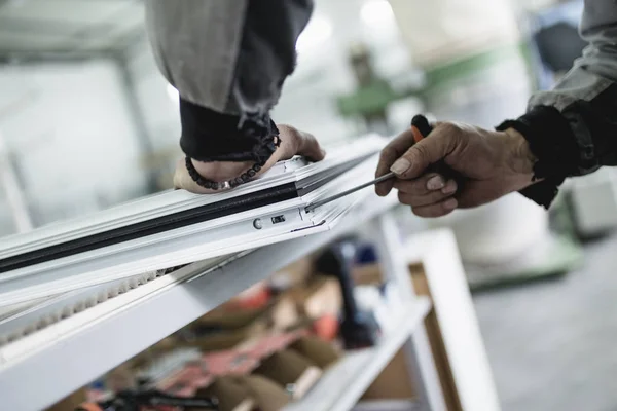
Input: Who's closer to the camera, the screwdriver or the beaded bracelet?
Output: beaded bracelet
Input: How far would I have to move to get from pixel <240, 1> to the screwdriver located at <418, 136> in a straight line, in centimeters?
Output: 31.9
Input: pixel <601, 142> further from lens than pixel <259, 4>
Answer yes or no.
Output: yes
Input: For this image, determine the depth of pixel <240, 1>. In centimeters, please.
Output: 54.0
